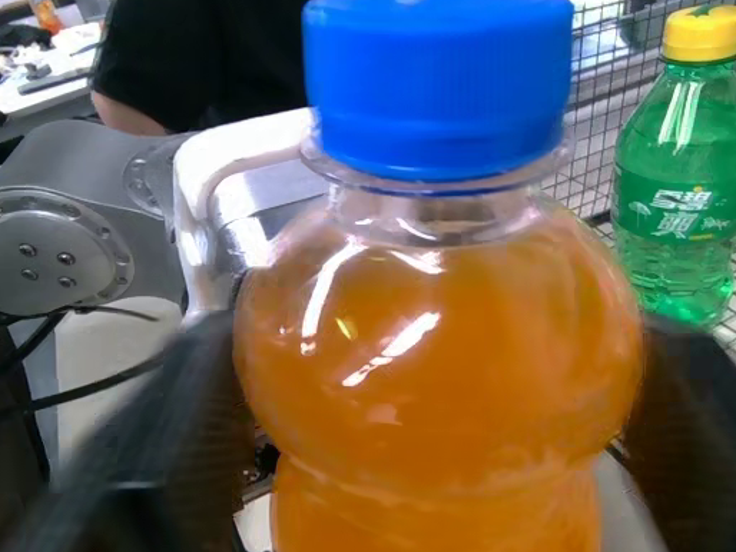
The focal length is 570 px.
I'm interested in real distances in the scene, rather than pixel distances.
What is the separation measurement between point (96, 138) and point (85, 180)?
25 mm

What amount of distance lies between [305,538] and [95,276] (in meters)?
0.148

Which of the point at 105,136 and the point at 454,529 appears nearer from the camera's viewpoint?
the point at 454,529

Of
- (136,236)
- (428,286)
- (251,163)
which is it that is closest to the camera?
(428,286)

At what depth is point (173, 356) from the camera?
0.077 meters

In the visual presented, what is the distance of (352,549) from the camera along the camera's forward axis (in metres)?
0.087

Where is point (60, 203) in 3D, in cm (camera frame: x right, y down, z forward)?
(-10.0, -2.4, 18.7)

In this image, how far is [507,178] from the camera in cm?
6.1

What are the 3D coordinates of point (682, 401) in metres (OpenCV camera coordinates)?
(0.040, 0.016, 0.071)

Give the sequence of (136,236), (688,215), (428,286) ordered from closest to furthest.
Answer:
(428,286)
(136,236)
(688,215)

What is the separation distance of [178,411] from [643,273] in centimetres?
26.2

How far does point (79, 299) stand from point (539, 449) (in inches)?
7.68

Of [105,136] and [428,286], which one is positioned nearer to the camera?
[428,286]

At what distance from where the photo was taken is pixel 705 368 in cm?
7.3

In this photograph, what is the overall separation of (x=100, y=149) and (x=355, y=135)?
177mm

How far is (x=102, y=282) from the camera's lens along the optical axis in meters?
0.207

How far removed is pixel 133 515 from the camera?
61 mm

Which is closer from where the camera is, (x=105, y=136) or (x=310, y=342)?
(x=310, y=342)

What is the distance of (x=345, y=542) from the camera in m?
0.087

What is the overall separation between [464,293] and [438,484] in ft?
0.079

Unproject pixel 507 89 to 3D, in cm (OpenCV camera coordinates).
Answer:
(1.4, -1.8, 5.5)

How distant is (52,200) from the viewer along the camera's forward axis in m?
0.187

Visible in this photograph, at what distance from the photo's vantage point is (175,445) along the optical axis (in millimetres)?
64
